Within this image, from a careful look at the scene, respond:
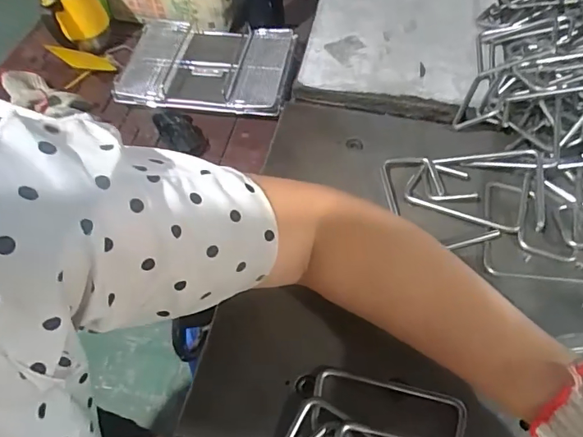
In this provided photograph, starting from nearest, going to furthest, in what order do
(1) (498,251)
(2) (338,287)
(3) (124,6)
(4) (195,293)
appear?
(4) (195,293) < (2) (338,287) < (1) (498,251) < (3) (124,6)

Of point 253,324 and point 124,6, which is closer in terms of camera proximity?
point 253,324

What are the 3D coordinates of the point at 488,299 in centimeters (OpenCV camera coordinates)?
(11.4, 4.7, 26.3)

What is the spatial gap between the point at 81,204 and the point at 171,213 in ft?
0.185

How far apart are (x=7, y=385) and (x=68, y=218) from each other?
0.259 ft

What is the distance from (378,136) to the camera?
49.1 cm

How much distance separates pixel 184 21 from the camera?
3.367 ft

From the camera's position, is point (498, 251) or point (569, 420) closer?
point (569, 420)

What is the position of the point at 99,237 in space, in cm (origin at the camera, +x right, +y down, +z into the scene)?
(-9.1, 1.0, 22.8)

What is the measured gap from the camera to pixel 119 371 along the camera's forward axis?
1.188m

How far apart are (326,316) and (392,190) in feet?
0.477

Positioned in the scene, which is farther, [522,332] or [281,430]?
[281,430]

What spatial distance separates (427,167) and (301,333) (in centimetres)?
20.4

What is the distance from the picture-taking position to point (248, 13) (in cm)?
107.2

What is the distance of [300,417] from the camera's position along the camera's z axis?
1.002 feet

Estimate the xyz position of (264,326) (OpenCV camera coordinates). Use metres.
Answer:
(-0.021, 0.085, 0.362)

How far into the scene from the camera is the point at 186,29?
1.025m

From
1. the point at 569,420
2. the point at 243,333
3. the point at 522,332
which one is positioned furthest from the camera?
the point at 243,333

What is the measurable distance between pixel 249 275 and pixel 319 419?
109 millimetres

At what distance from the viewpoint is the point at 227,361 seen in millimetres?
347

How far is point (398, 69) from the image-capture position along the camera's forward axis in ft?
1.814

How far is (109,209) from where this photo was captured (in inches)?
9.10

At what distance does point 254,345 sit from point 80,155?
0.189m
